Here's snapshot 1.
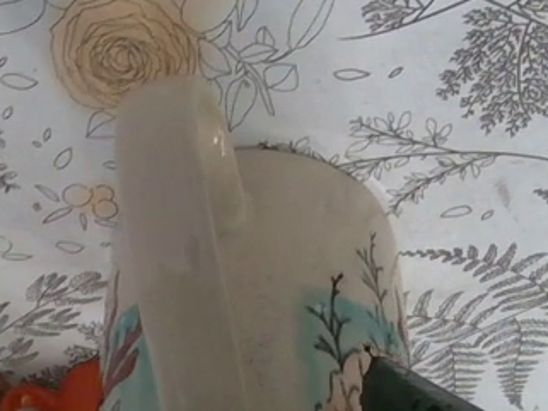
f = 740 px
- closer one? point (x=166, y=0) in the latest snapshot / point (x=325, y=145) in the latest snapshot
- Point (x=166, y=0) in the latest snapshot
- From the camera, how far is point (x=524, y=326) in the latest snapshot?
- 26.6 cm
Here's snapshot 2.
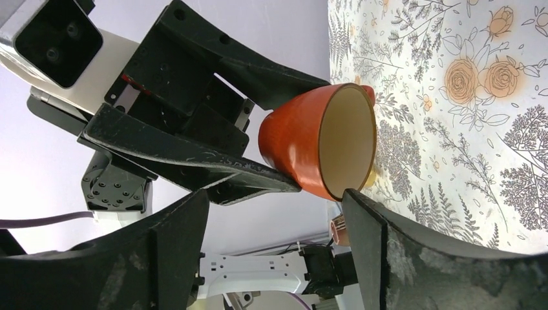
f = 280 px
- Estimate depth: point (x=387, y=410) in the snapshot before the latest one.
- 12.2 cm
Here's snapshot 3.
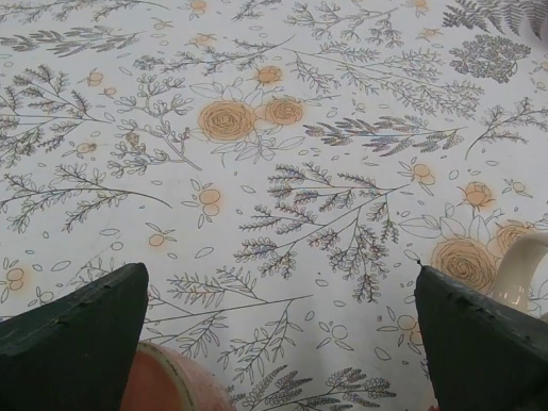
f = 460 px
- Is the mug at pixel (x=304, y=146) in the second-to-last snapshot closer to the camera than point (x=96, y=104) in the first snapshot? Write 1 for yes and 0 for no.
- 1
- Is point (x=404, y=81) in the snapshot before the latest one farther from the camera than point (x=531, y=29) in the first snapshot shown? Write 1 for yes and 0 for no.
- 1
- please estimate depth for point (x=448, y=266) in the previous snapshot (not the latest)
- 5.6 cm
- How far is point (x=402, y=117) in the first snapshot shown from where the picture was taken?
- 20.9 cm
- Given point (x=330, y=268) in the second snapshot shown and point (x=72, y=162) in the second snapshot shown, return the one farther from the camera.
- Point (x=72, y=162) in the second snapshot shown
